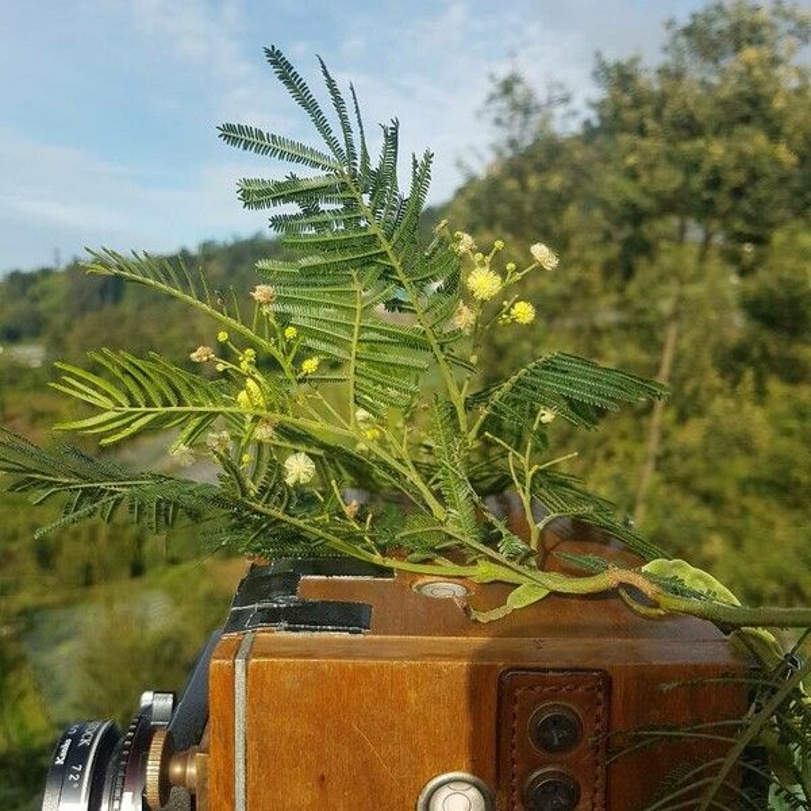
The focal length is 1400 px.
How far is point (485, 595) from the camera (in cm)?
39.0
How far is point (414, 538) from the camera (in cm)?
40.0
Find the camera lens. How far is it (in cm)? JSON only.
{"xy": [104, 761], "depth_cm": 39.0}
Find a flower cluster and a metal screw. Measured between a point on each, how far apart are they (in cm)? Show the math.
Flower cluster: at (495, 284), depth ≈ 42.0 cm
Metal screw: at (556, 727), depth ≈ 35.2 cm
Difference across the image ≈ 11.8 cm
Depth difference = 42.0 - 35.2 = 6.8 cm
Distance = √(difference across the image² + depth difference²) = √(11.8² + 6.8²) = 13.6 cm
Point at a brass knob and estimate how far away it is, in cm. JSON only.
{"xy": [158, 769], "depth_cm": 36.5}
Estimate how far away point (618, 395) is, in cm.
42.9
